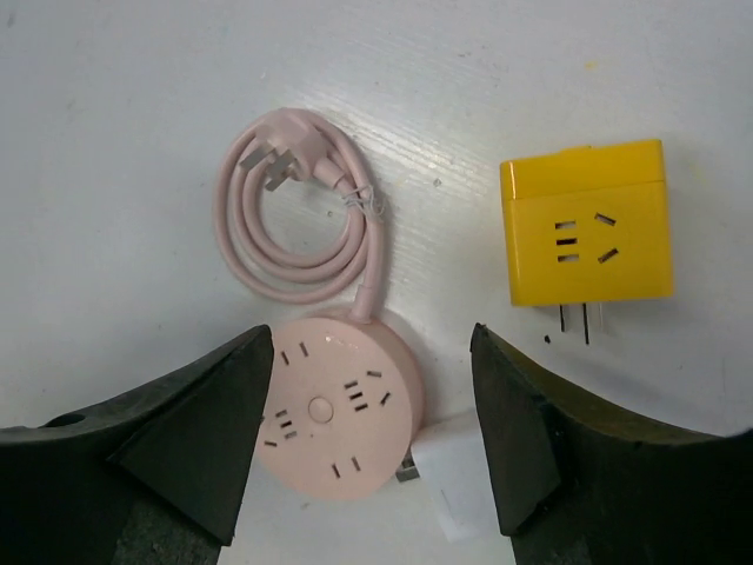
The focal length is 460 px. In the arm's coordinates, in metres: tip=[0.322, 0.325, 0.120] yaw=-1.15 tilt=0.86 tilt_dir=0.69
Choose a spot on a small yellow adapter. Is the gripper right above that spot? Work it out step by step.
Small yellow adapter: pixel (586, 212)
Going straight down, the gripper lands at: (437, 303)
Offset right in the picture ≈ 0.068 m
Offset up in the picture ≈ 0.042 m
Picture right, in the arm's axes = (cos(yaw), sin(yaw)) = (cos(-1.15), sin(-1.15)) = (0.408, -0.913)
Picture up, in the arm's axes = (-sin(yaw), cos(yaw)) = (0.913, 0.408)
Move = offset right × picture right + offset up × picture up = 0.068 × (0.408, -0.913) + 0.042 × (0.913, 0.408) = (0.066, -0.045) m
Goal = tip + move = (0.322, 0.325) + (0.066, -0.045) = (0.388, 0.280) m
Distance to move = √(0.066² + (-0.045)²) = 0.080 m
Lined up (within 0.02 m)? 0.080 ≥ 0.02, so no
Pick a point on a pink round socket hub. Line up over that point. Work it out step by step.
Pink round socket hub: pixel (344, 411)
Going straight down, the gripper lands at: (437, 303)
Offset right in the picture ≈ -0.043 m
Offset up in the picture ≈ -0.055 m
Picture right, in the arm's axes = (cos(yaw), sin(yaw)) = (cos(-1.15), sin(-1.15)) = (0.408, -0.913)
Picture up, in the arm's axes = (-sin(yaw), cos(yaw)) = (0.913, 0.408)
Move = offset right × picture right + offset up × picture up = -0.043 × (0.408, -0.913) + (-0.055) × (0.913, 0.408) = (-0.068, 0.017) m
Goal = tip + move = (0.322, 0.325) + (-0.068, 0.017) = (0.254, 0.342) m
Distance to move = √((-0.068)² + 0.017²) = 0.070 m
Already lined up (within 0.02 m)? 0.070 ≥ 0.02, so no
